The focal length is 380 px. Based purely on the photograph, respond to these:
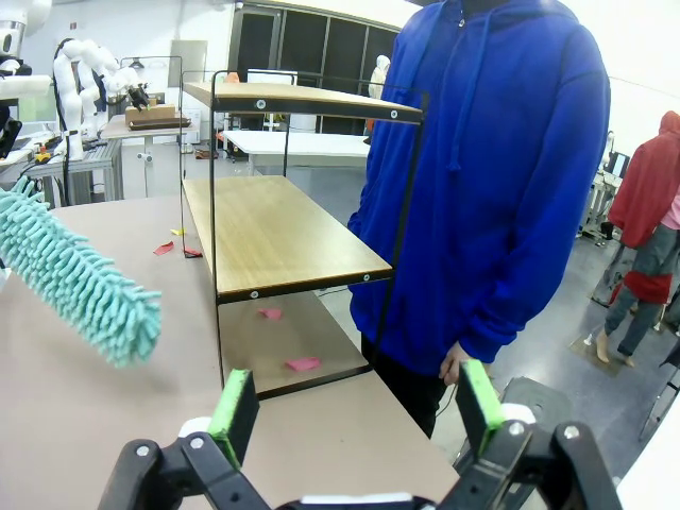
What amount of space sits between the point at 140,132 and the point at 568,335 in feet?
9.419

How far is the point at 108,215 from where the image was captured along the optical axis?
2.851 ft

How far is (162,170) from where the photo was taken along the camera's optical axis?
9.897 feet

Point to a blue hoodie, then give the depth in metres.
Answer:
(500, 181), 0.466 metres

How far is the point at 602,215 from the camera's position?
3.901m

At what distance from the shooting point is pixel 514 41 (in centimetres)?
40.3

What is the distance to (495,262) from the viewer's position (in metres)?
0.516

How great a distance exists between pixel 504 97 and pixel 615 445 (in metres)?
1.719

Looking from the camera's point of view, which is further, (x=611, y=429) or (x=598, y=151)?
(x=611, y=429)

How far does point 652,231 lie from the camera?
5.127 feet

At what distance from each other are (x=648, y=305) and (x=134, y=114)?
3.313 m

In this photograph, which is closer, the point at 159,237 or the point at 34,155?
the point at 159,237

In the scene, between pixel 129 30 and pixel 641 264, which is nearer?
pixel 641 264

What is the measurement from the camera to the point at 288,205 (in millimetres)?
590

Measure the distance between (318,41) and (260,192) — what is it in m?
6.315

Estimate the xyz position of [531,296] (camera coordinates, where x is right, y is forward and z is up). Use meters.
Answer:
(0.260, 0.476, -0.043)

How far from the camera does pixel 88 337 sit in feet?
1.166

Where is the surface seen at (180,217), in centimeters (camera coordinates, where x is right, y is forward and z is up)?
(-40.7, 90.4, 12.1)
